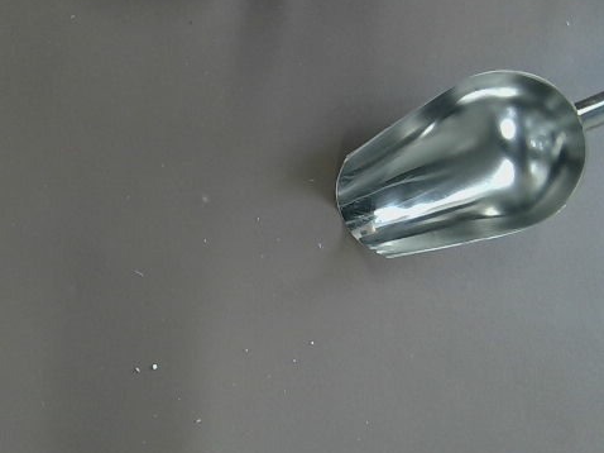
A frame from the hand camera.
1. the camera and the metal scoop near (465, 162) more than 0.2 m apart?
A) No
B) Yes
B) Yes
2. the camera and point (536, 438) more than 0.94 m apart?
A) Yes
B) No
B) No
3. the camera and point (565, 244) more than 1 m apart?
A) No
B) Yes
A) No
4. the camera and point (504, 390) more than 0.3 m apart?
A) No
B) Yes
B) Yes
5. the camera and point (206, 249) more than 0.6 m apart?
A) Yes
B) No
B) No
6. the camera and point (302, 343) more than 0.68 m apart?
A) Yes
B) No
B) No
